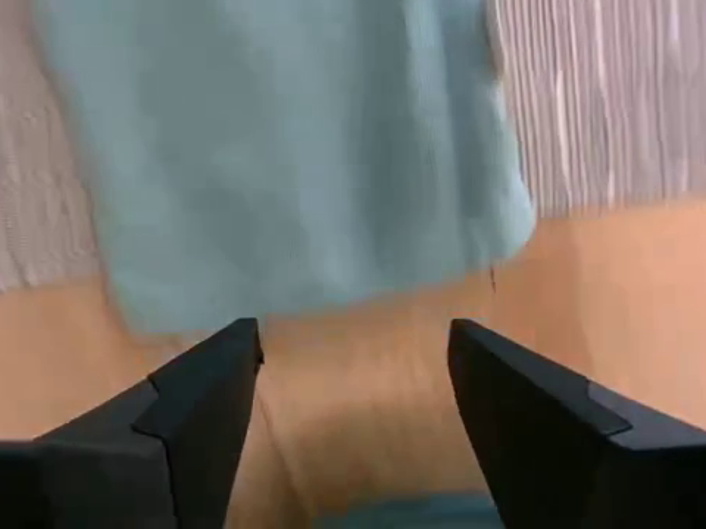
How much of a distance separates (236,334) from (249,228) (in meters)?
0.059

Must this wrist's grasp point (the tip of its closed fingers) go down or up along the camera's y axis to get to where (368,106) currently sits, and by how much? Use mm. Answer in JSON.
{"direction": "up", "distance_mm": 65}

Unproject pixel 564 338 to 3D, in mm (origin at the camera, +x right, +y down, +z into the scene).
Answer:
(64, 23, 148)

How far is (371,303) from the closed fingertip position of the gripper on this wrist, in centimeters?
3.8

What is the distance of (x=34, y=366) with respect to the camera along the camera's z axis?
0.149 m

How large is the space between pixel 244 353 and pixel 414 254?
2.79 inches

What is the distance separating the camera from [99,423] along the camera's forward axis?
0.058 meters

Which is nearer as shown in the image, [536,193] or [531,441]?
[531,441]

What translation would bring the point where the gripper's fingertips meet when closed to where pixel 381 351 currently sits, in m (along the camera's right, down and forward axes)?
(0.005, 0.008, 0.037)

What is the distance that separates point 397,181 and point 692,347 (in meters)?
0.100

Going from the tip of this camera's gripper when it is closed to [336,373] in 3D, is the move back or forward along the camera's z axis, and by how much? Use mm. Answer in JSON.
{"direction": "forward", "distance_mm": 37}

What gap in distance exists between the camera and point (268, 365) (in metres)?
0.147

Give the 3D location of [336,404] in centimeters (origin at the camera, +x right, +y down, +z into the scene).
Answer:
(-0.5, 4.4, 14.8)

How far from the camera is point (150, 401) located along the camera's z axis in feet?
0.211

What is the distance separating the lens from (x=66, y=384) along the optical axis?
0.494 feet

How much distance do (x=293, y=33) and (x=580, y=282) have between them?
11.3cm

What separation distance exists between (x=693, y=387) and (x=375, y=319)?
0.097 m

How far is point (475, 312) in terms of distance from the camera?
14.7 centimetres

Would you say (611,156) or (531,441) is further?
(611,156)

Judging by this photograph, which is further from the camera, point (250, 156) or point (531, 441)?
point (250, 156)

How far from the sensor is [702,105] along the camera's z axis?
144mm

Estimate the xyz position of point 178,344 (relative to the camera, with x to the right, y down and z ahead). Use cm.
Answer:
(-5.6, 2.6, 15.0)

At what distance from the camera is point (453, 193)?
0.142 m

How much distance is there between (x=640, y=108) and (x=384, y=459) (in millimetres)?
131

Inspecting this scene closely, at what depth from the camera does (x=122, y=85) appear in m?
0.140
